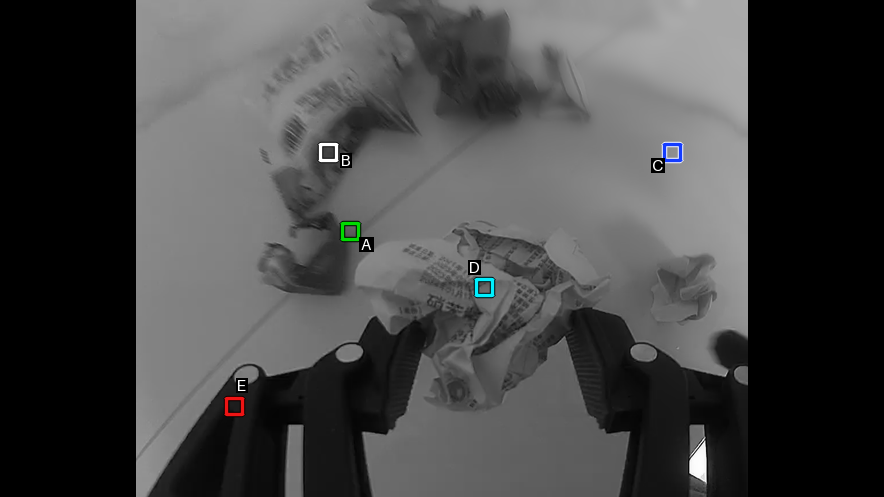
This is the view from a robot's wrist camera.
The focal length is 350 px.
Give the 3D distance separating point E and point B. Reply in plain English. 15.3 centimetres
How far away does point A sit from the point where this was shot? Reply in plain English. It's 19.5 centimetres away.
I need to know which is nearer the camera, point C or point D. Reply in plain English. That would be point D.
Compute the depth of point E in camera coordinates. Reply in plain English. It's about 6.3 centimetres away.
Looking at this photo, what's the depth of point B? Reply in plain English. Roughly 18.7 centimetres.
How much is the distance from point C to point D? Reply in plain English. It's about 18.5 centimetres.
